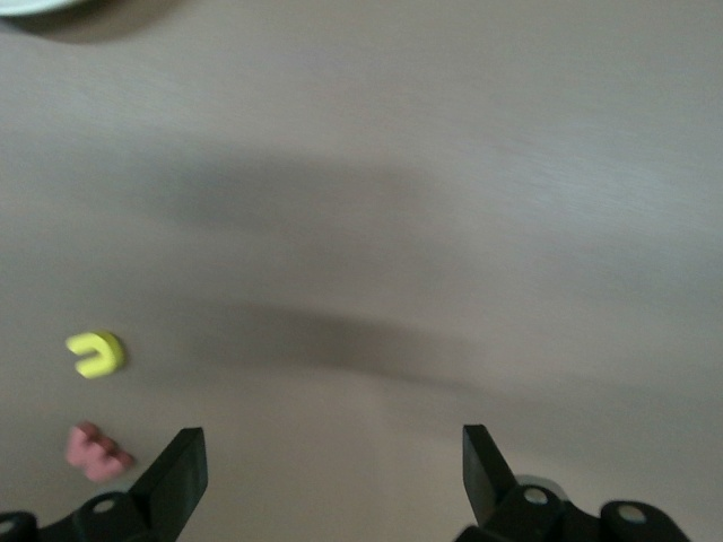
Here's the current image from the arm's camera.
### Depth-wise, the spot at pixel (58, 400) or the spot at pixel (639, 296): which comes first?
the spot at pixel (639, 296)

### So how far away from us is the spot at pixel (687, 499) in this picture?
about 23.1 centimeters

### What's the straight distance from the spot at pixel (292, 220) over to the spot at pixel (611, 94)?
about 16.2 centimeters

